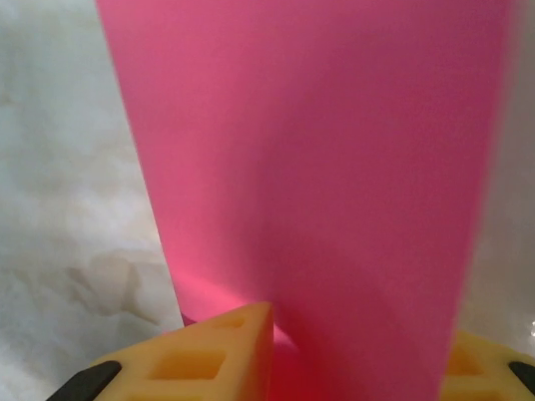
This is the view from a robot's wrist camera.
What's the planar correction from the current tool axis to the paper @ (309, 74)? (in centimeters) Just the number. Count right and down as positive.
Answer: -0.1, -5.4
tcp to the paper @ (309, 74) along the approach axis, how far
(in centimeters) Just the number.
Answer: 2.2
